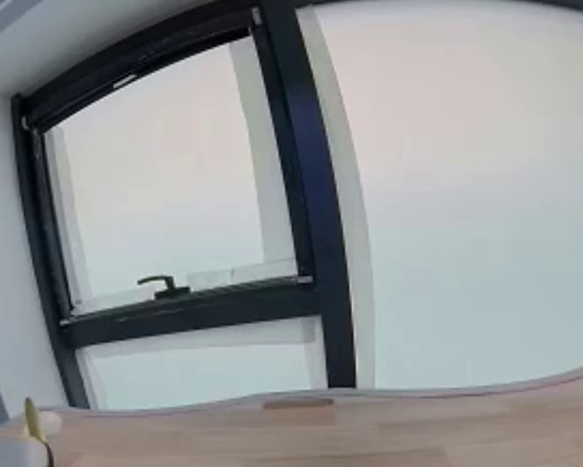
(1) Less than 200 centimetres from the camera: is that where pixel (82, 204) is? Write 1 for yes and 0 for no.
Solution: 1
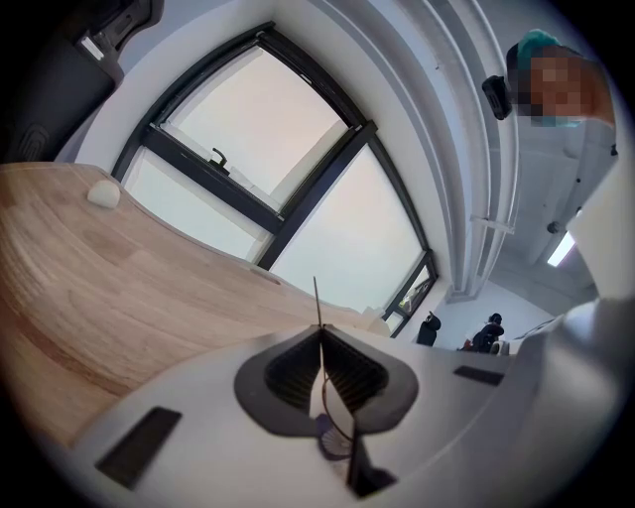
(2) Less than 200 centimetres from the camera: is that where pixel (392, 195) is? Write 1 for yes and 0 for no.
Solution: 1
